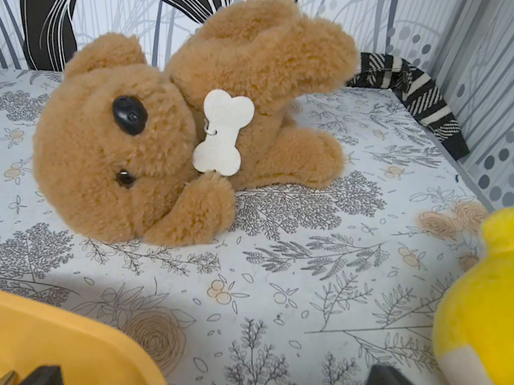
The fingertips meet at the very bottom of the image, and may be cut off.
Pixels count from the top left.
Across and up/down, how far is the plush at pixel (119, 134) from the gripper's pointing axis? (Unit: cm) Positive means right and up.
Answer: [-5.2, 3.1]
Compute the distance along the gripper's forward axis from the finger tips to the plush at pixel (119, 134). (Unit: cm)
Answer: 11.3
